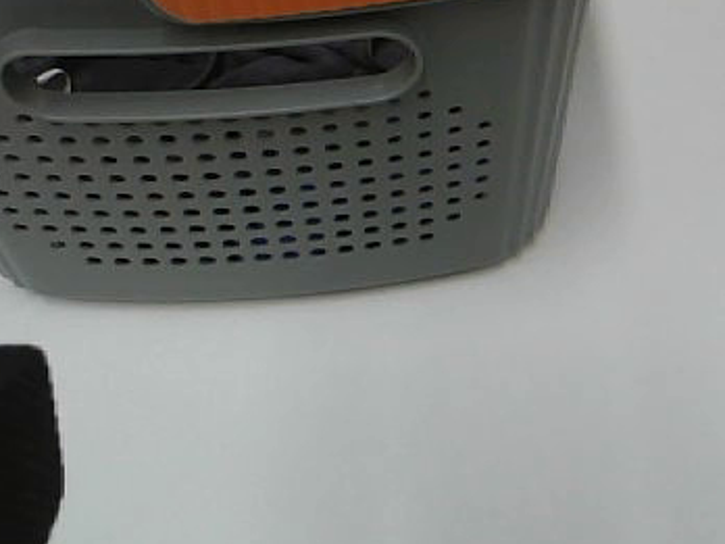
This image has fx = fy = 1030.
In the depth comparison of the surface at [694, 32] and the surface at [186, 409], the closer one is the surface at [186, 409].
Measured from the camera, the surface at [423, 492] is 373 millimetres away.
Depth-wise, of the surface at [121, 101] and the surface at [13, 463], the nearer is the surface at [13, 463].
Measured in 3D, the distance from the surface at [423, 492] to the surface at [32, 63] is 194 millimetres.
From the surface at [186, 409] to the surface at [636, 332] it is 173 millimetres.
By my estimate, the surface at [32, 63] is 325 millimetres from the camera.
